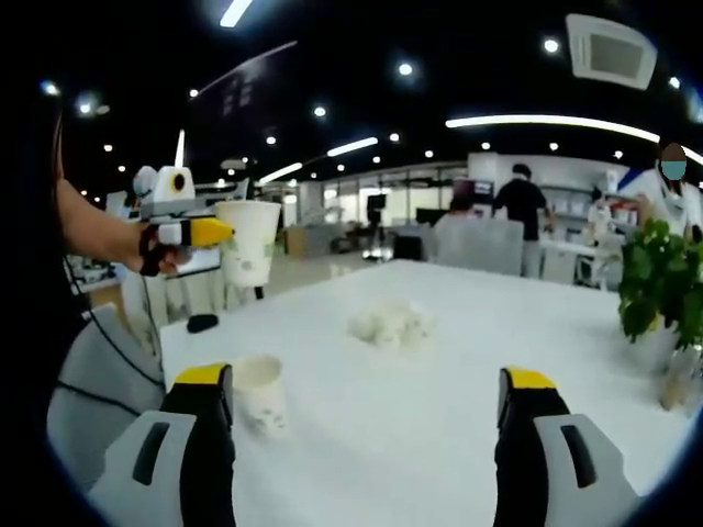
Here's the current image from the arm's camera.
Estimate the distance between the camera and the paper cup at x=249, y=245. Tell me briefly. Answer: 0.7 ft.
What's the camera depth reading for the spot at pixel x=321, y=260? Tell me briefly. Answer: Roughly 17.6 ft.
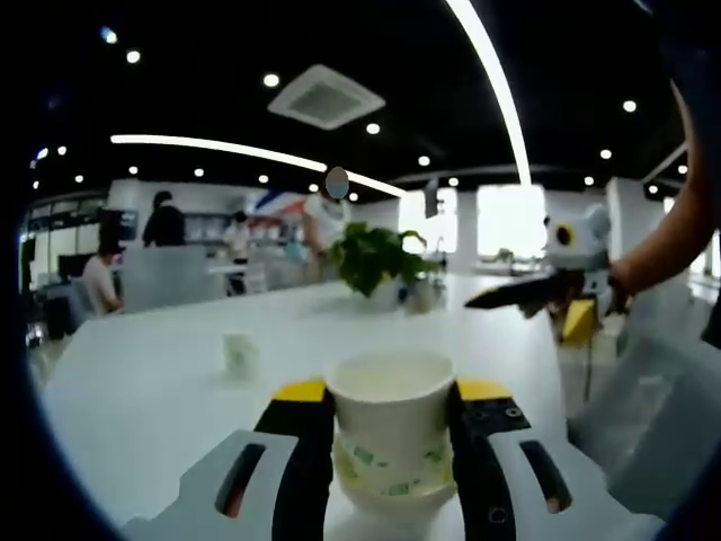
Estimate the distance between the camera and the lone cup at x=238, y=353. Tell me briefly. Answer: 1.0 ft.
What's the camera depth reading for the white paper cup at x=390, y=428? Tell me briefly. Answer: Roughly 0.3 ft.
